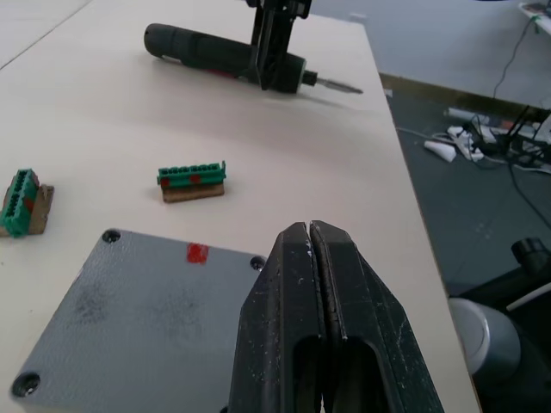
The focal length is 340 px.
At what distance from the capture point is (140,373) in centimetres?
10.7

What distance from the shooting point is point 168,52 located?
32.5 centimetres

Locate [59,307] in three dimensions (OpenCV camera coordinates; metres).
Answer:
(-0.076, 0.036, 0.118)

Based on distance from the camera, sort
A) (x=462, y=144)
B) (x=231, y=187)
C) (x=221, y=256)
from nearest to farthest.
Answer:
1. (x=221, y=256)
2. (x=231, y=187)
3. (x=462, y=144)

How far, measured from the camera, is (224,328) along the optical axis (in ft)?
0.396

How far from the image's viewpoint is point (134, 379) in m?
0.106

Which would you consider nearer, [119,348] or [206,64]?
[119,348]

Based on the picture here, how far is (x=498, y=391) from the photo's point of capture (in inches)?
11.31

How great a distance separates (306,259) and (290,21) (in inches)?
10.52

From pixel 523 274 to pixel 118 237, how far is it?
0.515 m

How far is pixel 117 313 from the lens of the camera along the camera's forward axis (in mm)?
119

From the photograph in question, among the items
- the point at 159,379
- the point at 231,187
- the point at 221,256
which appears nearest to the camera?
the point at 159,379

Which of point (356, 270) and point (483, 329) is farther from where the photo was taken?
point (483, 329)

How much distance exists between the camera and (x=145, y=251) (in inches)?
5.46

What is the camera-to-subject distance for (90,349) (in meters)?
0.110

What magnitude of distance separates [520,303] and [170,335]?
1.162 ft

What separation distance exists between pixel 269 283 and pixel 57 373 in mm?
83

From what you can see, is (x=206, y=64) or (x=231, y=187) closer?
(x=231, y=187)

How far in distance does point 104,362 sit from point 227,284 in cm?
4.8

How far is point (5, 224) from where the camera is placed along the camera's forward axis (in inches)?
7.03

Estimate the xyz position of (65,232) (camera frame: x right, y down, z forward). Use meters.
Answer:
(-0.122, 0.015, 0.195)

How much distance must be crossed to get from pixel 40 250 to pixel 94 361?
0.353ft

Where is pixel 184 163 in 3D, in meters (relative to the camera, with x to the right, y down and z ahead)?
(-0.067, -0.032, 0.249)
